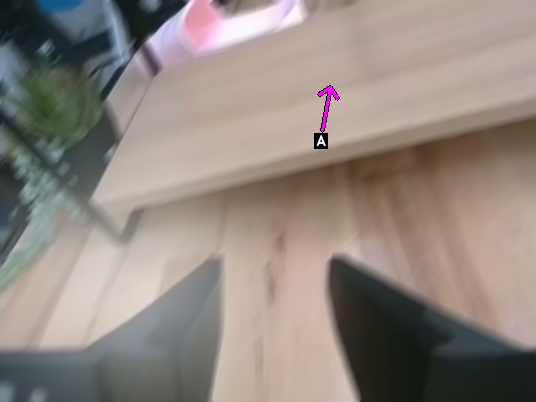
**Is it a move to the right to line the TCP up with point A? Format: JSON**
{"answer": true}

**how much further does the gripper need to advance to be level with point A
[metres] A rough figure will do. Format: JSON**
{"answer_m": 0.18}

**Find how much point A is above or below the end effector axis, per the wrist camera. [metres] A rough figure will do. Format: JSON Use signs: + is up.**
{"up_m": 0.04}

